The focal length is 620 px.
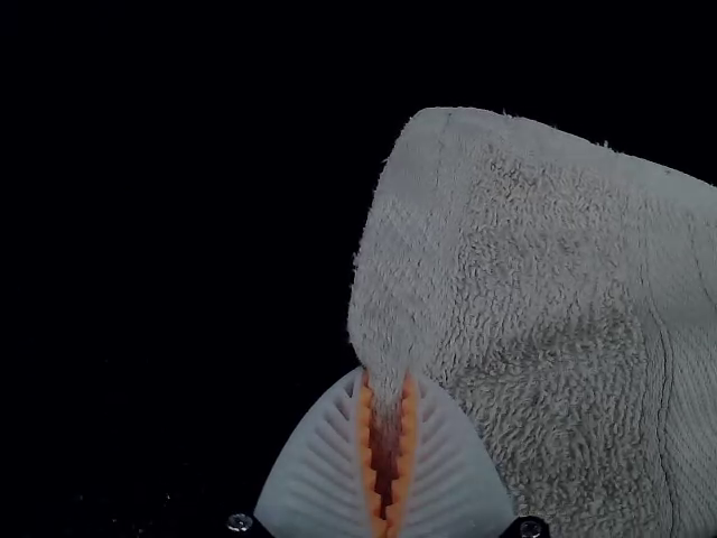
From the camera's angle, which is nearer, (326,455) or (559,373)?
(326,455)

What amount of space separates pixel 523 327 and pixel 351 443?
5.6 cm

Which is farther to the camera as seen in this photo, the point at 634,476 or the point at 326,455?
the point at 634,476

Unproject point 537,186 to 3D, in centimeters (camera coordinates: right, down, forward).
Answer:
(3.9, -2.5, 16.1)

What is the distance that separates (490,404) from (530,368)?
14 mm

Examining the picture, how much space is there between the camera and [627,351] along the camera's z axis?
0.15 metres

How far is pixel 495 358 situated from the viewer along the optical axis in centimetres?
14.8

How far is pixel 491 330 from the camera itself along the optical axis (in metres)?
0.15

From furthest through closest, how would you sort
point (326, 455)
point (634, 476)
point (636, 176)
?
point (636, 176) > point (634, 476) > point (326, 455)

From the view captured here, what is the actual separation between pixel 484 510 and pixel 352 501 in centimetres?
2.4

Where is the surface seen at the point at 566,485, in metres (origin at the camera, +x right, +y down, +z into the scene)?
(0.043, 0.051, 0.140)

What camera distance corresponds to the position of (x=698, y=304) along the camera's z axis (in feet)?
0.50

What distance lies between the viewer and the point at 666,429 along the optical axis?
5.58 inches

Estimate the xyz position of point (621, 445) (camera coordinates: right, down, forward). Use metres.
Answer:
(0.058, 0.042, 0.141)

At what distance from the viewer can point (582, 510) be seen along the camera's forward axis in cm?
13.8

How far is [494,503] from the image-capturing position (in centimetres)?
10.3

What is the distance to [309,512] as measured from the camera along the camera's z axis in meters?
0.10

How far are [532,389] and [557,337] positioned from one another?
0.57 inches

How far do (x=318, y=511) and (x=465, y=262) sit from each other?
7.6 centimetres

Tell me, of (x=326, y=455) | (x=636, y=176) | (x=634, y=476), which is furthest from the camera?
(x=636, y=176)

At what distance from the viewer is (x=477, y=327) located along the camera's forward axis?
150 mm

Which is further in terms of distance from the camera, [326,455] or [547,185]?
[547,185]
